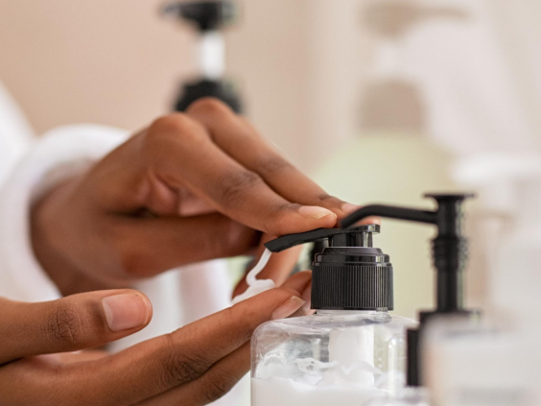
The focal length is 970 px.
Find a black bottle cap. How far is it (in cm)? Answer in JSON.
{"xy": [352, 273], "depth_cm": 33.0}
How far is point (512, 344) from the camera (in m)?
0.271
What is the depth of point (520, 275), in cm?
28.1
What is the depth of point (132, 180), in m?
0.449
